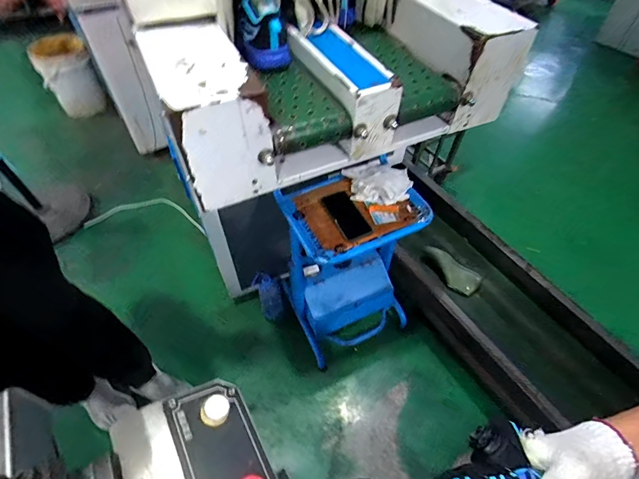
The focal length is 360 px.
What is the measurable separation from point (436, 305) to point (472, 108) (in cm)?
71.9

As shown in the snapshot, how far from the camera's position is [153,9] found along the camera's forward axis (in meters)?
0.648

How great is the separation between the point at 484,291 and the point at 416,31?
0.911 m

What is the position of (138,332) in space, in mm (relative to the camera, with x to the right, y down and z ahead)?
(-619, 319, 1234)

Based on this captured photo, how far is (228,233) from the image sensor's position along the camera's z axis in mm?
1190

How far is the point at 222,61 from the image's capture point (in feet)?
1.935

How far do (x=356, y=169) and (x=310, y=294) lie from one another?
1.566 feet

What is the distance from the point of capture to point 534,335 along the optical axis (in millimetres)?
1224

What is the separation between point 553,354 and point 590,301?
3.351 ft

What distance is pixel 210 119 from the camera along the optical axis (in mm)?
541

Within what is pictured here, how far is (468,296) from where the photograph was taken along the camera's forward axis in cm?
131.6

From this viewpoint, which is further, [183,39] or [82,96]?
[82,96]

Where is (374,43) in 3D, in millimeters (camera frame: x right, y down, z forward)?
(131, -471, 868)

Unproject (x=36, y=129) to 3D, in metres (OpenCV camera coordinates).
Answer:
(-1.728, -0.673, 2.209)

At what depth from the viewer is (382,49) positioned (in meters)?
0.857

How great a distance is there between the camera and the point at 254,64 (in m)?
0.765

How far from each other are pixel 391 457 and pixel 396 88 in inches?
42.97

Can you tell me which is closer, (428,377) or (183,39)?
(183,39)

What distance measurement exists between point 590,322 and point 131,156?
7.560ft

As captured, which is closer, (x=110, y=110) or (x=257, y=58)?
(x=257, y=58)

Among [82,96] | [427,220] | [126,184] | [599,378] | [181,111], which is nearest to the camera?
[181,111]

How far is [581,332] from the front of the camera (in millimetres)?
1217

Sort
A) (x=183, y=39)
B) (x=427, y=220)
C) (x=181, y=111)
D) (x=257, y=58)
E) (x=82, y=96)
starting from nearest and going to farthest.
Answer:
(x=181, y=111)
(x=183, y=39)
(x=257, y=58)
(x=427, y=220)
(x=82, y=96)
